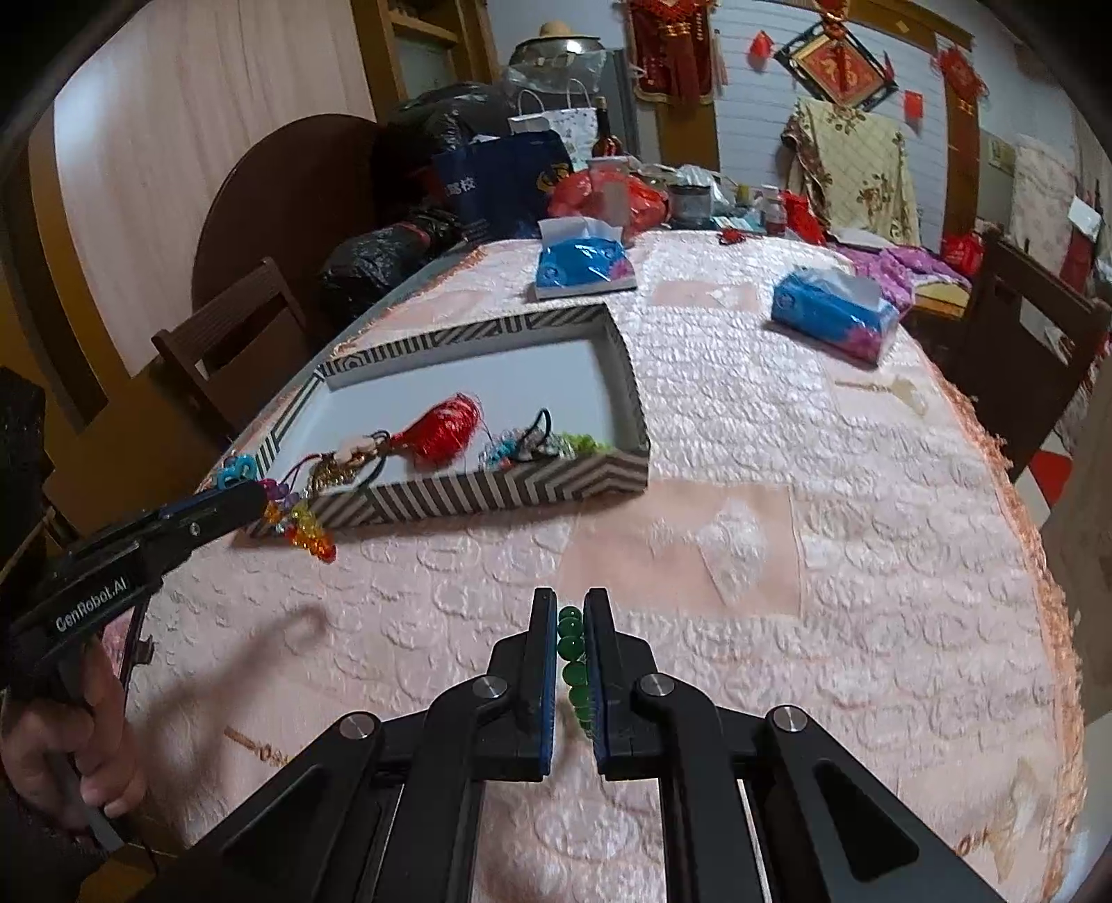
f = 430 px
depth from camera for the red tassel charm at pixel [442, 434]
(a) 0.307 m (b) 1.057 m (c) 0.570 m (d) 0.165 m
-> a
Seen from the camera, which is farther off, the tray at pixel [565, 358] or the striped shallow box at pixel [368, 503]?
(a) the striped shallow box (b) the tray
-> b
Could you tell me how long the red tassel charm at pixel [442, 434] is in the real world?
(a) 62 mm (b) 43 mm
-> a
